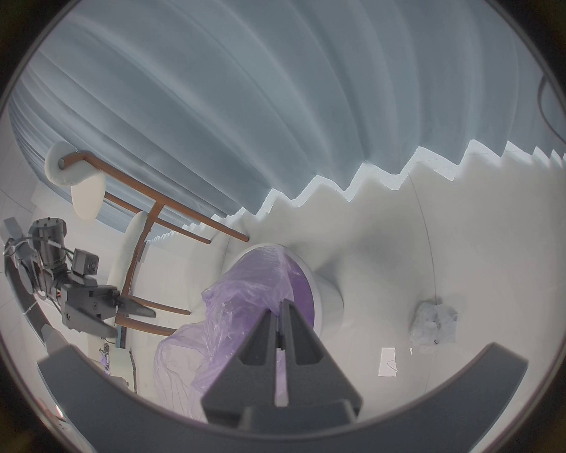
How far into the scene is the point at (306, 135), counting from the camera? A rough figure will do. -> 37 centimeters
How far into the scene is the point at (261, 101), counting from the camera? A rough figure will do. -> 32 centimeters
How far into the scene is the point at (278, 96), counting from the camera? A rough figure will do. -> 28 centimeters
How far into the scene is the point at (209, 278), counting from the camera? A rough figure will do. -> 74 centimeters
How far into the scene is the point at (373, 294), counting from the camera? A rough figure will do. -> 33 centimeters
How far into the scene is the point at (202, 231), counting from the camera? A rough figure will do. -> 100 centimeters
